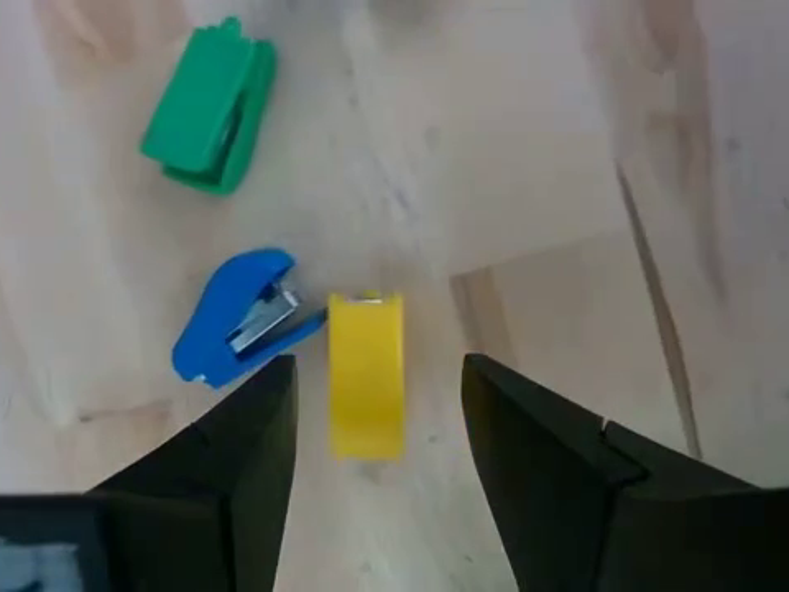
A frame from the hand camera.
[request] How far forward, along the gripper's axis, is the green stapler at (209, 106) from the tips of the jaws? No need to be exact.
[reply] Roughly 33 mm
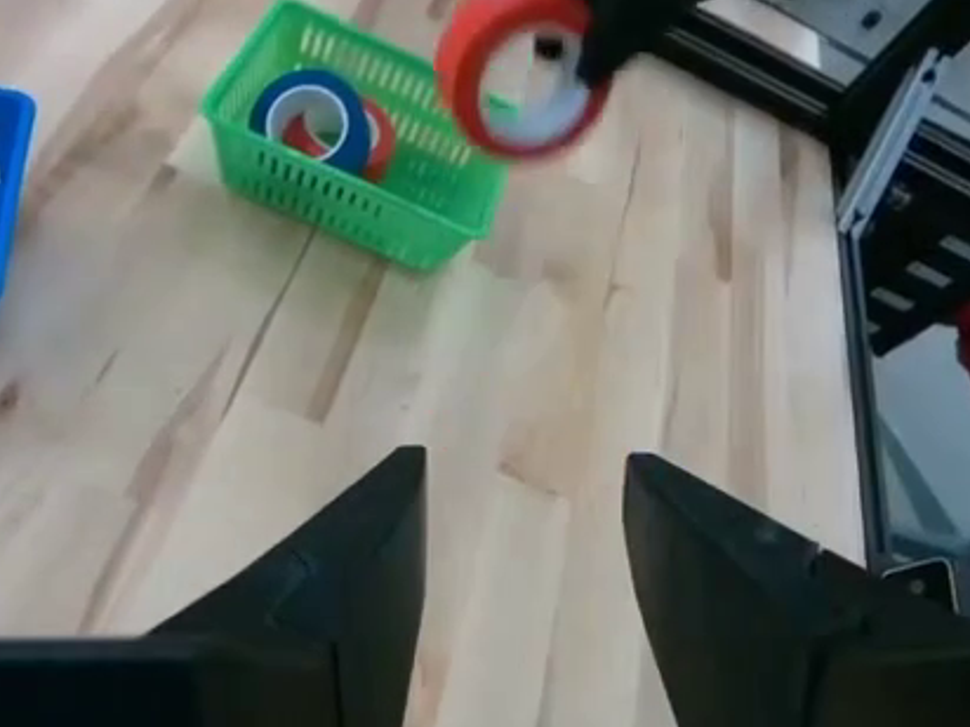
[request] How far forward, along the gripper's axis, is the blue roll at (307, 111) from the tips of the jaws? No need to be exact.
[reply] Roughly 349 mm
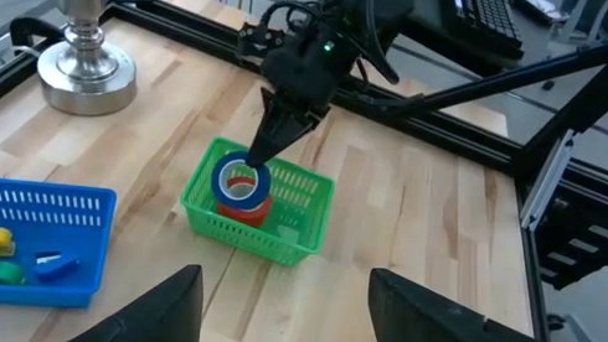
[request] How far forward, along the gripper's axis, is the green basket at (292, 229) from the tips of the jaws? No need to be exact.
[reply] Roughly 396 mm
